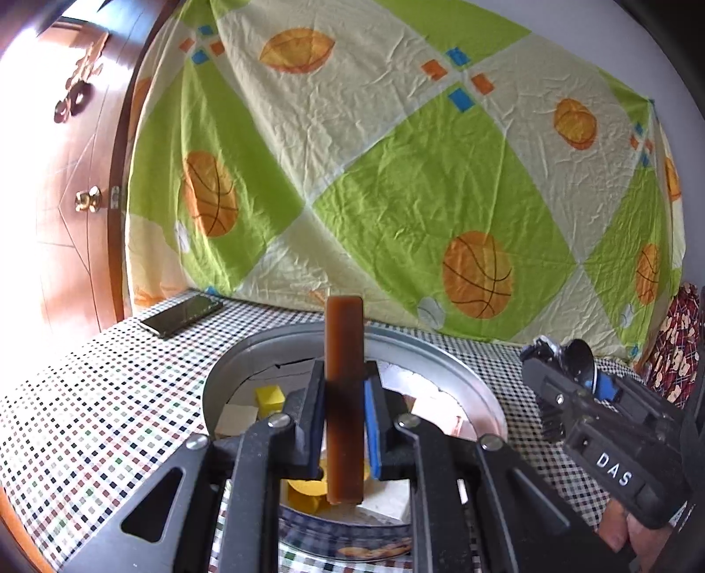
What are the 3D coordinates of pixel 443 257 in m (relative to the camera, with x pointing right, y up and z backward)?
(0.168, 0.075, -0.435)

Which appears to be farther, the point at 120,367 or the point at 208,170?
the point at 208,170

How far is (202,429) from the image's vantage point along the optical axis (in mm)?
214

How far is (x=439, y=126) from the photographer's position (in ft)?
1.165

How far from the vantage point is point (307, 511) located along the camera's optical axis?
15.5 centimetres

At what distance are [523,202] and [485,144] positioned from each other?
4.80 inches

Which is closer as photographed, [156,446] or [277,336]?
[156,446]

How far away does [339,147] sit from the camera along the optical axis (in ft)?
1.271

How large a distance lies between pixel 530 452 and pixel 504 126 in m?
0.499

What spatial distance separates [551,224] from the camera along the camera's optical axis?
0.381 m

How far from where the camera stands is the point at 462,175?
37.9cm

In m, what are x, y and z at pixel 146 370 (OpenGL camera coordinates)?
(-0.251, -0.087, -0.265)

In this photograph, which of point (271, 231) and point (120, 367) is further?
point (271, 231)

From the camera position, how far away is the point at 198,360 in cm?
31.4

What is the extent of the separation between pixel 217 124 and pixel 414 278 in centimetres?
47.2

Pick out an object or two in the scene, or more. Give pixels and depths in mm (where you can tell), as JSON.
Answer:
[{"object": "green-and-cream sheet", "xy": [396, 176], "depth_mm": 395}, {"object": "round metal tin", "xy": [246, 353], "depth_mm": 274}, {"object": "brown comb", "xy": [344, 396], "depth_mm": 103}, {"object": "black phone", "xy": [183, 315], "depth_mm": 403}, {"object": "wooden door", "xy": [66, 199]}, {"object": "yellow block", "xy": [268, 396], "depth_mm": 235}]

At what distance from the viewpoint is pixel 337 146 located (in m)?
0.387

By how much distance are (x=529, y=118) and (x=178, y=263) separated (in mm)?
768
